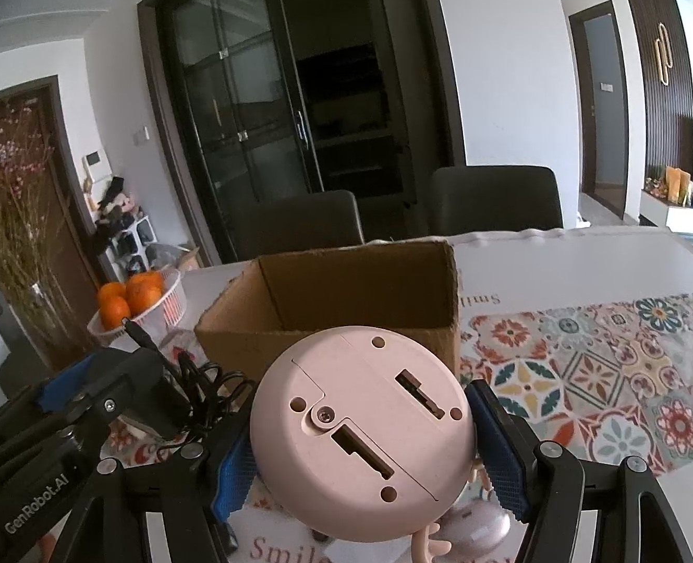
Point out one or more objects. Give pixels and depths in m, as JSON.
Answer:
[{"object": "patterned runner", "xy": [600, 375], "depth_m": 0.277}]

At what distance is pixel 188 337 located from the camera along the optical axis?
45.1 cm

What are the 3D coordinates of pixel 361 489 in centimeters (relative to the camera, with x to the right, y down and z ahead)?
(0.3, 5.0, 6.6)

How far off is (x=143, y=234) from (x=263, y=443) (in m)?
2.11

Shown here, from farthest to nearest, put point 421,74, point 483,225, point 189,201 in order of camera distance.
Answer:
1. point 189,201
2. point 421,74
3. point 483,225

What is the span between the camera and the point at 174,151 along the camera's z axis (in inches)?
60.61

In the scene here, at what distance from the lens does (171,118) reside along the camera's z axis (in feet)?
4.84

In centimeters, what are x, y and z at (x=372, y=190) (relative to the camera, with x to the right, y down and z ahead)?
(13.9, -51.1, 175.9)

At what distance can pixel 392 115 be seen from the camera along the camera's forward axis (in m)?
1.50

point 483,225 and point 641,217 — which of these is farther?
point 641,217

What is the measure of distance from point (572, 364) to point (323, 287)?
1.036 feet

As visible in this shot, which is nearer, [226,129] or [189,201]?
[226,129]

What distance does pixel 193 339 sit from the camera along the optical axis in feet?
1.49

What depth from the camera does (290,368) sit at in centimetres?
8.9

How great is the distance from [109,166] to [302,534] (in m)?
2.31

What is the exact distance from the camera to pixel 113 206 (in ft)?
5.13

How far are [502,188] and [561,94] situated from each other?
872mm

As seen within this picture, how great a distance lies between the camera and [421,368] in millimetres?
93
